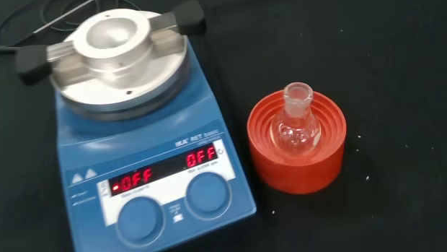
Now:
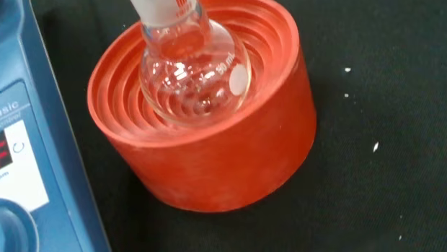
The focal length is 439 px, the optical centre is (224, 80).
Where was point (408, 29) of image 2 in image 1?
[391, 121]
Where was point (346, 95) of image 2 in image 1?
[357, 150]
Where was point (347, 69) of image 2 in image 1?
[359, 136]
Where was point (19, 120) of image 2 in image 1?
[219, 138]
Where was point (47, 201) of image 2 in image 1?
[234, 177]
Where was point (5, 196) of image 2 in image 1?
[216, 172]
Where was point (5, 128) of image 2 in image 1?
[213, 142]
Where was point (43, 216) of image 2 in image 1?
[233, 183]
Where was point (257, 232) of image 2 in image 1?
[313, 204]
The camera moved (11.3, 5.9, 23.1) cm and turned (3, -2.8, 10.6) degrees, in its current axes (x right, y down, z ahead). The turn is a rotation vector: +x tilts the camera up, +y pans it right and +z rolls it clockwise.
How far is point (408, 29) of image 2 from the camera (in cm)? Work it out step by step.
Same point in image 1: (391, 121)
Lens distortion: small
Corrected for the turn = (391, 121) rotated by (-3, 2.8, -10.6) degrees = (424, 111)
Shift in y = 111 - 29 = 82 px
Pixels from centre = 111 - 80 = 31 px
Depth = (focal length × move down - pixels from centre × move ahead) / shift = (439 × 5.9 - 31 × 23.1) / 82 = (2590.1 - 716.1) / 82 = 1874 / 82 = 22.9 cm
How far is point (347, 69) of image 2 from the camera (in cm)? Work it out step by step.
Same point in image 1: (359, 136)
Lens distortion: small
Corrected for the turn = (359, 136) rotated by (-3, 2.8, -10.6) degrees = (394, 132)
Shift in y = 132 - 69 = 63 px
Pixels from centre = 132 - 80 = 52 px
Depth = (focal length × move down - pixels from centre × move ahead) / shift = (439 × 5.9 - 52 × 23.1) / 63 = (2590.1 - 1201.2) / 63 = 1388.9 / 63 = 22.0 cm
